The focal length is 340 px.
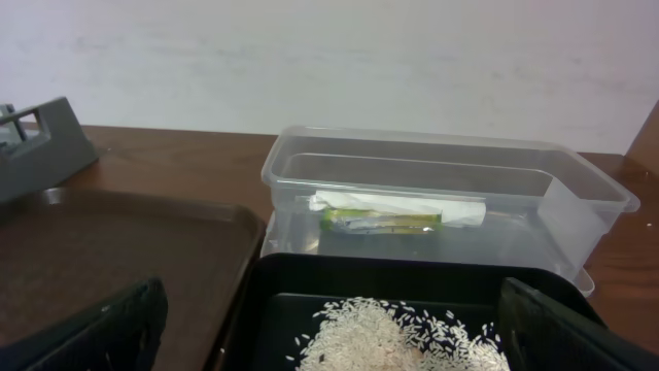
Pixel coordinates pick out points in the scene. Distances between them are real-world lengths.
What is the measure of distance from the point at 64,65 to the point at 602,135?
0.96 metres

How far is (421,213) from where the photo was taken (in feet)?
1.20

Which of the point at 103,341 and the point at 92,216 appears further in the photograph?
the point at 92,216

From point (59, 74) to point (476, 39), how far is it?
2.322 ft

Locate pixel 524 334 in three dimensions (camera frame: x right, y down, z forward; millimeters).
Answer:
(49, 37, 82)

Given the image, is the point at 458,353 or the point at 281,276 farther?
the point at 281,276

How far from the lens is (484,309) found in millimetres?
299

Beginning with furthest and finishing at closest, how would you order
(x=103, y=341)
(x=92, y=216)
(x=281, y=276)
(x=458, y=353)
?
(x=92, y=216)
(x=281, y=276)
(x=458, y=353)
(x=103, y=341)

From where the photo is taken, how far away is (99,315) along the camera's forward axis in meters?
0.07

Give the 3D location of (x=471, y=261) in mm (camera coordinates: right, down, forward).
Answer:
(148, 79, 340)

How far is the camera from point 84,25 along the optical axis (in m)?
0.54

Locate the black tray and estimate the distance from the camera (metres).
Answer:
[412, 270], 0.294 metres

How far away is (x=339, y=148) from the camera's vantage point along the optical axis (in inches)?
15.20

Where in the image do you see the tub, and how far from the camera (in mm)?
(443, 166), 394 mm

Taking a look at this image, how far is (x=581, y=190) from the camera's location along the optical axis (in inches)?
12.84

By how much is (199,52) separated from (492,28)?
18.70 inches

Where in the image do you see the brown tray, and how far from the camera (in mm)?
[114, 259], 328 mm

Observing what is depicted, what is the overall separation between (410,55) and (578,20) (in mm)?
259

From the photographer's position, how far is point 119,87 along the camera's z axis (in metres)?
0.58

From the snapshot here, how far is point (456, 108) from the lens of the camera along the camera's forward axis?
590mm
